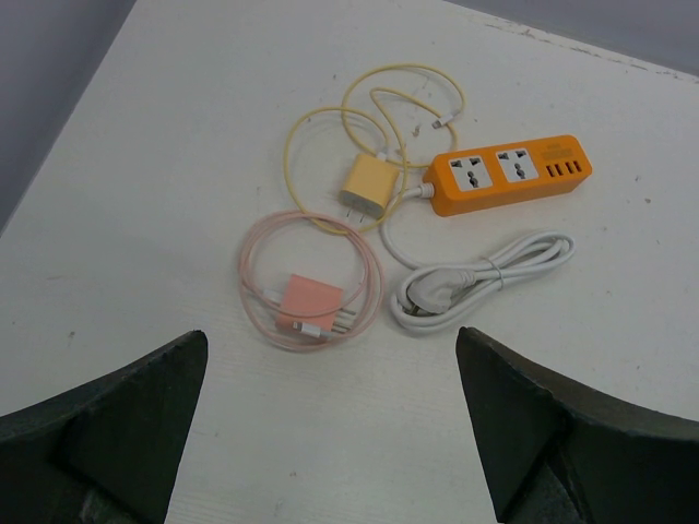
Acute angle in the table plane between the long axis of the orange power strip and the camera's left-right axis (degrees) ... 16
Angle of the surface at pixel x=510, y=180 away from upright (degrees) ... 89
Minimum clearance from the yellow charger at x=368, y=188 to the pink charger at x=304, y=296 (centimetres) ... 7.7
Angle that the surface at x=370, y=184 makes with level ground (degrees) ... 1
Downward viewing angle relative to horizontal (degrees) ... 67
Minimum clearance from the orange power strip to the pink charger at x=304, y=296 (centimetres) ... 12.1
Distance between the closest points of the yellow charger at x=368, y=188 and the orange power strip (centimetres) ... 2.8
